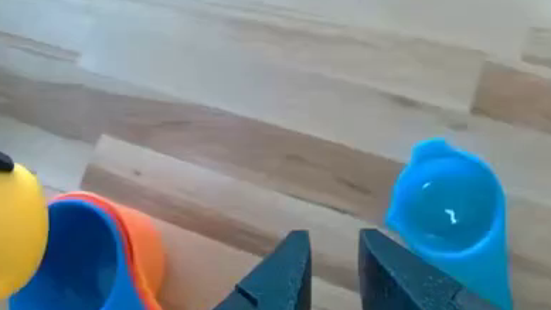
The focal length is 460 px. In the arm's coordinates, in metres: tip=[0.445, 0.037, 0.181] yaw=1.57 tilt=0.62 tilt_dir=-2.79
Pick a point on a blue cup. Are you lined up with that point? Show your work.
Blue cup: at (448, 205)
Going straight down, the gripper lands at: (384, 263)
Offset right in the image ≈ 0.039 m
Offset up in the image ≈ 0.032 m
Image right, in the arm's axes = (cos(yaw), sin(yaw)) = (cos(1.57), sin(1.57)) = (0.001, 1.000)
Image up, in the arm's axes = (-sin(yaw), cos(yaw)) = (-1.000, 0.001)
Move = offset right × image right + offset up × image up = 0.039 × (0.001, 1.000) + 0.032 × (-1.000, 0.001) = (-0.032, 0.039) m
New position = tip + move = (0.445, 0.037) + (-0.032, 0.039) = (0.413, 0.076) m
Length of the move = √((-0.032)² + 0.039²) = 0.050 m
Lined up (within 0.02 m)? 0.050 ≥ 0.02, so no
